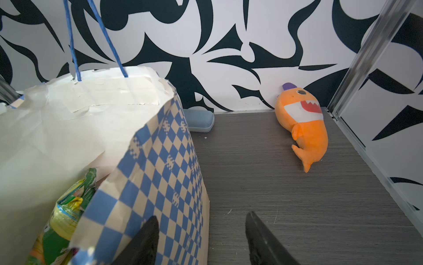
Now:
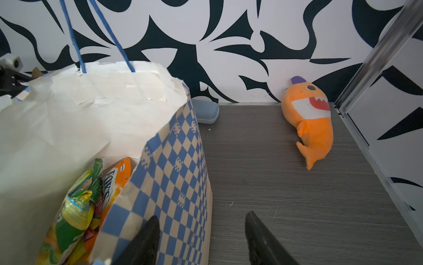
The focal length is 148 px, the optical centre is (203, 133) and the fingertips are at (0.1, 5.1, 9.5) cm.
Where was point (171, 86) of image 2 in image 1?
[161, 88]
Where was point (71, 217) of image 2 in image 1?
[60, 226]
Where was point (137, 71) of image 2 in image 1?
[130, 76]
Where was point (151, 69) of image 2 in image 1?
[142, 73]
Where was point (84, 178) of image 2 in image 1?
[75, 187]
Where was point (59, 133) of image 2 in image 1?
[52, 141]
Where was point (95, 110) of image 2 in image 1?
[90, 118]
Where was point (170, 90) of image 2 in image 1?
[161, 92]
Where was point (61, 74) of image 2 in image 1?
[57, 83]
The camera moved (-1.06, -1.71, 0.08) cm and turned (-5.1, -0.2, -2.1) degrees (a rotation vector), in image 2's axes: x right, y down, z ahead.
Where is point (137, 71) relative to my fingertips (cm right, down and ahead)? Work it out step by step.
Match in image 1: (130, 76)
Lens distortion: small
Without the rotation = (130, 76) rotated by (5.1, 0.2, 2.1) degrees = (130, 58)
Parallax in y = 58 − 71 = -13 px
Pixels from centre = 58 − 133 = -75 px
Depth = (focal length × move down − pixels from centre × move ahead) / parallax = (148 × (-1.71) − (-75) × 0.08) / (-13) = (-253.08 − (-6)) / (-13) = -247.08 / (-13) = 19.0 cm
Right of the camera ≈ -8.5 cm
Down from the camera ≈ -7.4 cm
From the fingertips = (right, down, depth) − fingertips = (-8.5, -7.4, 19.0) − (0.1, 5.1, 9.5) = (-8.6, -12.5, 9.5) cm
Would the fingertips close on that exact spot? no
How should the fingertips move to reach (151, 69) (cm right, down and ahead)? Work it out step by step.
Match in image 1: (142, 73)
Lens distortion: small
Without the rotation = (142, 73) rotated by (5.1, 0.2, 2.1) degrees = (143, 55)
Parallax in y = 55 − 69 = -14 px
Pixels from centre = 55 − 133 = -78 px
Depth = (focal length × move down − pixels from centre × move ahead) / parallax = (148 × (-1.71) − (-78) × 0.08) / (-14) = (-253.08 − (-6.24)) / (-14) = -246.84 / (-14) = 17.6 cm
Right of the camera ≈ -6.3 cm
Down from the camera ≈ -7.2 cm
From the fingertips = (right, down, depth) − fingertips = (-6.3, -7.2, 17.6) − (0.1, 5.1, 9.5) = (-6.4, -12.3, 8.1) cm
Would the fingertips close on that exact spot? no
